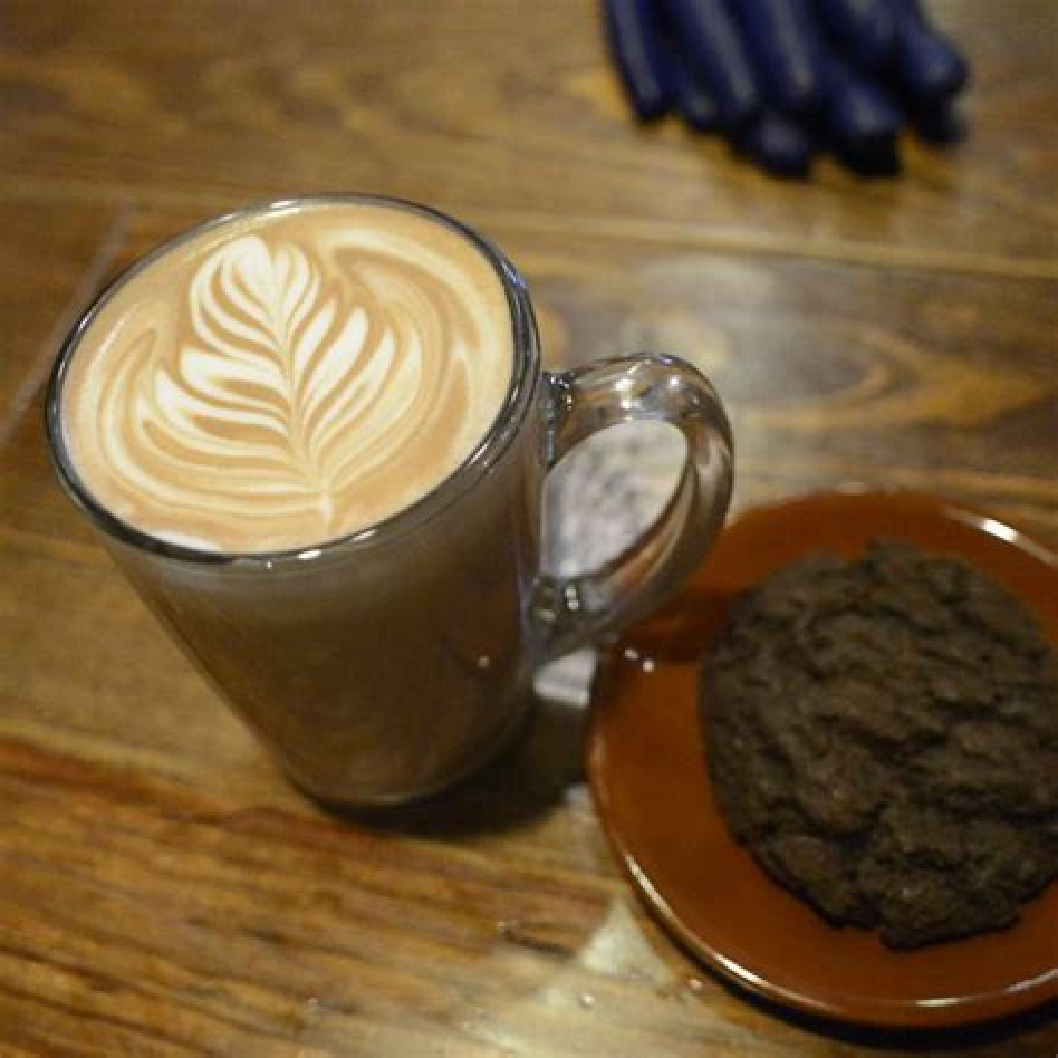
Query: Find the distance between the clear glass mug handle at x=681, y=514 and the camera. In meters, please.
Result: 0.383
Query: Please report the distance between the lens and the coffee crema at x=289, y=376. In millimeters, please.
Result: 348
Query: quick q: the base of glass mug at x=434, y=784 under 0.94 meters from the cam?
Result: Yes.
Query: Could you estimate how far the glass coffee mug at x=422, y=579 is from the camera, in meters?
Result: 0.334
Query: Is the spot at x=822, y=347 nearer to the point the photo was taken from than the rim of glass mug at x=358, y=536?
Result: No.
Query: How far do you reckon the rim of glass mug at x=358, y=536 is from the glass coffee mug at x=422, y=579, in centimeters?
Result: 1.9
